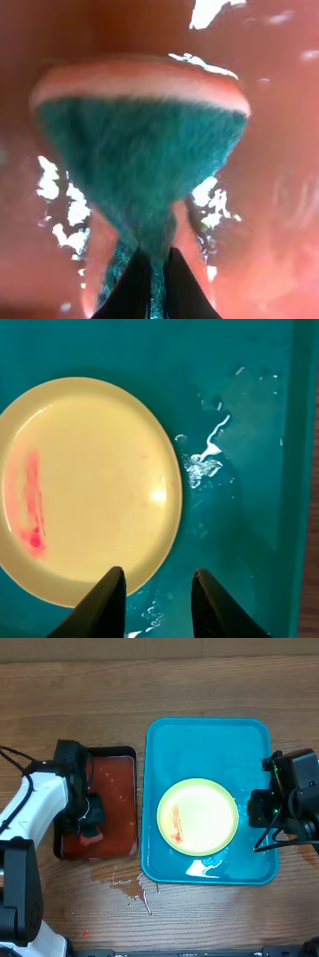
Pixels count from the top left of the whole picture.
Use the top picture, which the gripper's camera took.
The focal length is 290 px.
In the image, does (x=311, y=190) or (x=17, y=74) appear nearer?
(x=17, y=74)

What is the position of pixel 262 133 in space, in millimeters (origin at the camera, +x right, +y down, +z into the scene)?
(34, -9, 94)

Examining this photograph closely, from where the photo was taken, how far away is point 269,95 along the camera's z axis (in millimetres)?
89

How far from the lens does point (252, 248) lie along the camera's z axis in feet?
0.384

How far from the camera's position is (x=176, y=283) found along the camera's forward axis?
68 millimetres

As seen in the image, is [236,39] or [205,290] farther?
[205,290]

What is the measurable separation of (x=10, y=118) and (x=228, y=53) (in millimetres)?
68

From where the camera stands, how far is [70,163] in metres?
0.092

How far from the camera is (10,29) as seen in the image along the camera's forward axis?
77mm

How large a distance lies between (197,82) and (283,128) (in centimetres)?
3.4

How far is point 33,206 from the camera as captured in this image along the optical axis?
100 millimetres

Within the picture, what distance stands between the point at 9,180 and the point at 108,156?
36mm

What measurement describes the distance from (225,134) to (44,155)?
58mm

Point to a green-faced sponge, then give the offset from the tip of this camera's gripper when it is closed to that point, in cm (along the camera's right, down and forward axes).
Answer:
[138,152], offset (-0.5, -3.6, -0.8)

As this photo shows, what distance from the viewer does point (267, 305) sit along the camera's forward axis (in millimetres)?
135

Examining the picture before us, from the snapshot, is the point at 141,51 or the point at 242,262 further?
the point at 242,262

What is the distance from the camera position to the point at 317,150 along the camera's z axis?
0.325ft

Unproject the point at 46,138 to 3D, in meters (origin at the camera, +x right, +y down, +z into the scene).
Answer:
(-0.035, -0.007, 0.089)
